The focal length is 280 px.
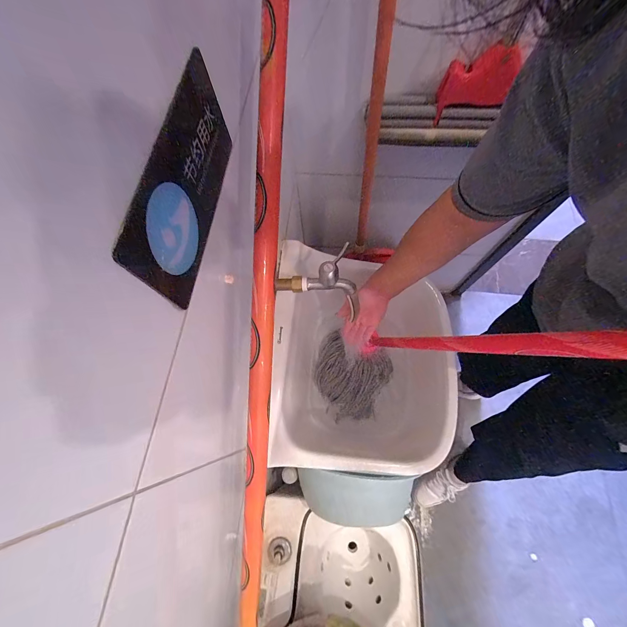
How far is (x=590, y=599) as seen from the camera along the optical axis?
0.771 m

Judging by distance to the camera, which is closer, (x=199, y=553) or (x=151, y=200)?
(x=151, y=200)

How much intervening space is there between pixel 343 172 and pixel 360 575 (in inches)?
35.52

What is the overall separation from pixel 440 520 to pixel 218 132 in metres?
1.085

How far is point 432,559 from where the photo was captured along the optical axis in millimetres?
802

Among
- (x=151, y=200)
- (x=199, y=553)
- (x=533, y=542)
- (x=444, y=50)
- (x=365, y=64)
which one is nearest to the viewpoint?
(x=151, y=200)

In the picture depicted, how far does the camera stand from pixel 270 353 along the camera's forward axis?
0.275m

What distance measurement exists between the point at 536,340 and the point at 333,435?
1.689ft

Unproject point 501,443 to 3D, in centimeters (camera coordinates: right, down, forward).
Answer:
(43.0, 29.6, 63.2)

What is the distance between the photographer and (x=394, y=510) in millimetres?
497

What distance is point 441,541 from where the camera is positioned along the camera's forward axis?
0.815 meters

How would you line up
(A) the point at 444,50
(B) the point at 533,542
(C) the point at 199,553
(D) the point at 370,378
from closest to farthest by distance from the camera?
(A) the point at 444,50
(C) the point at 199,553
(D) the point at 370,378
(B) the point at 533,542

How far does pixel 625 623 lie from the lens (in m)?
0.745

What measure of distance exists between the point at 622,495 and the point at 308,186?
1257 mm

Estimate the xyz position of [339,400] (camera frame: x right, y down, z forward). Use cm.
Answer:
(6.5, 22.1, 70.0)

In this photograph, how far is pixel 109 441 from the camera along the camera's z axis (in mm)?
525

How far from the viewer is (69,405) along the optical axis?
49.5 centimetres

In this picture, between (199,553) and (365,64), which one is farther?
(199,553)

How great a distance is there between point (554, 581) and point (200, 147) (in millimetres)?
1313

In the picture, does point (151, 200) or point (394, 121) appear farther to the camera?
point (394, 121)

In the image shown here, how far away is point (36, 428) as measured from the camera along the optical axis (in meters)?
0.466

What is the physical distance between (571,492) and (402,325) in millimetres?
789

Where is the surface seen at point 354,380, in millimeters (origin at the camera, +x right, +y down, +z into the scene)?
(105, 173, 711)
